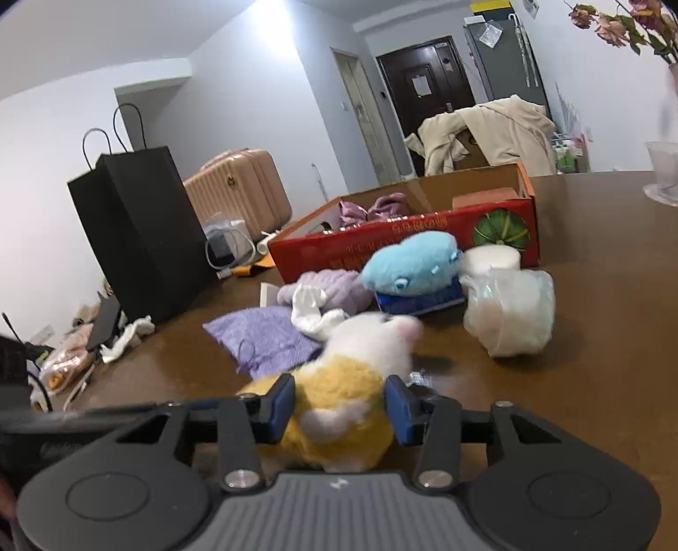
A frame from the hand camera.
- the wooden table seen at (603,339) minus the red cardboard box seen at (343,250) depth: -211 mm
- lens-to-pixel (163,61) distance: 2689 mm
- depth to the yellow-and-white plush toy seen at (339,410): 126 mm
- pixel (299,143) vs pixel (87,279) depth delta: 849 mm
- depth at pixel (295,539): 36 mm
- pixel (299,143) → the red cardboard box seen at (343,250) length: 2896 mm
